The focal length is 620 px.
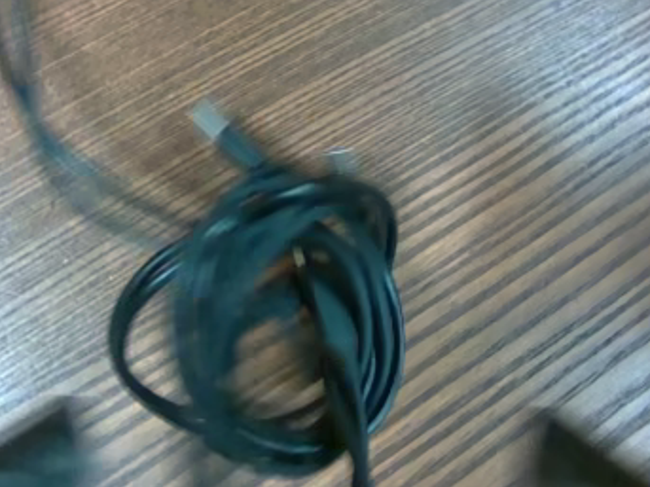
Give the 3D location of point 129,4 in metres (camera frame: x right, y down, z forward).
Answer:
(-0.066, -0.081, 0.203)

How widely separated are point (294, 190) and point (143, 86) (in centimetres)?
6.2

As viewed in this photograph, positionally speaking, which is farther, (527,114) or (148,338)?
(527,114)

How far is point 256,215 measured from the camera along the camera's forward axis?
0.662 ft

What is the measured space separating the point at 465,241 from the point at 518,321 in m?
0.034

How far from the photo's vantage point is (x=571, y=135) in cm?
22.6

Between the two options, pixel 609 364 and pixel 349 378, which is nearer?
pixel 349 378

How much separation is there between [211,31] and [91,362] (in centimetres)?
11.7

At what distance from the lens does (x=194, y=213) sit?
0.203 metres

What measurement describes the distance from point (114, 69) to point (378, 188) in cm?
9.7

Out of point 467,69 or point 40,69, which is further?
point 467,69

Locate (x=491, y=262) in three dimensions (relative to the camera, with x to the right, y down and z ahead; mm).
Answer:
(59, 7, 218)

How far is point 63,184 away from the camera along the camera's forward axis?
0.645 feet

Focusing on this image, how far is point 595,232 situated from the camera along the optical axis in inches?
8.87

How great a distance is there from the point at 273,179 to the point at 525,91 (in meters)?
0.099

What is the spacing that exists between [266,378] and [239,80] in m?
0.100

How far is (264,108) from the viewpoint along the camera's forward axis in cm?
20.9

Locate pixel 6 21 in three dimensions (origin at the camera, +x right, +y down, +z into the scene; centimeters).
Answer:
(-10.5, -7.3, 19.7)

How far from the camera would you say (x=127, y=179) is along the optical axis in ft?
0.656

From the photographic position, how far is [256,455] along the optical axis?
7.92 inches

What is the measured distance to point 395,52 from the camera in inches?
8.56
